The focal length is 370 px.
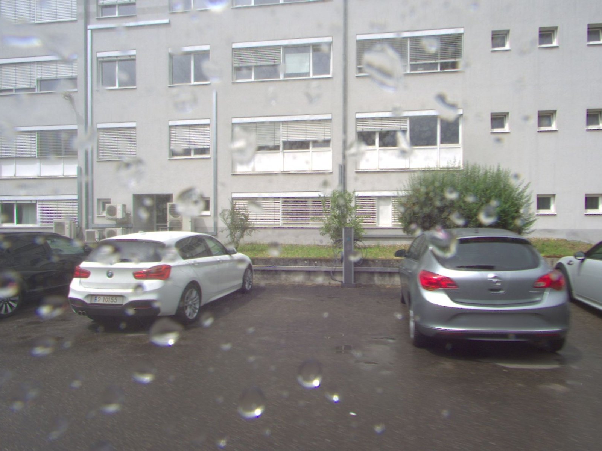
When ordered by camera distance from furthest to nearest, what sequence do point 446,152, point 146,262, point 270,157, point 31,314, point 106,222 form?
point 106,222 → point 270,157 → point 446,152 → point 31,314 → point 146,262

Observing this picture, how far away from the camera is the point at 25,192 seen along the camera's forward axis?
57.7ft

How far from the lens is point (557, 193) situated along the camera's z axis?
13.8 metres

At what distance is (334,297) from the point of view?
8075mm

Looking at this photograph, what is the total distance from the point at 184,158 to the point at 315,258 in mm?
9250

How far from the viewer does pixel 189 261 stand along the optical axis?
602 centimetres

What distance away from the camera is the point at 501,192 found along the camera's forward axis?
31.2ft

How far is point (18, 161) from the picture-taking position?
17.9 metres

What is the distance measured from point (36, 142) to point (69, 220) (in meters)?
4.19

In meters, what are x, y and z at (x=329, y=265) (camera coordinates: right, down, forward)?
(0.75, 1.03, 9.73)

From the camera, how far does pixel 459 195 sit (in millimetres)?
9877

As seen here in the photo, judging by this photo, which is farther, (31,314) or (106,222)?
(106,222)

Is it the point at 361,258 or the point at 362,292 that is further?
the point at 361,258

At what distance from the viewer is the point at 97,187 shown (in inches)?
669

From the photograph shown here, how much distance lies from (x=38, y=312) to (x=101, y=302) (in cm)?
223

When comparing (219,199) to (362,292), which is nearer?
(362,292)

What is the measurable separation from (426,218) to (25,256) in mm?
9453

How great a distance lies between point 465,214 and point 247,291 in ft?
19.4

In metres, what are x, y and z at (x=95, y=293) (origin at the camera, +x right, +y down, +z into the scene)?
(-2.95, 0.95, 5.38)

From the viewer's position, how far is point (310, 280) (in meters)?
9.80

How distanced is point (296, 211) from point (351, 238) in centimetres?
978

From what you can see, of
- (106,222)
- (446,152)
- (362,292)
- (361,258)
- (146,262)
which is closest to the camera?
(146,262)

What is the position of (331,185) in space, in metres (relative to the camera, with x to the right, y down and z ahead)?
(1.28, -1.58, 15.19)
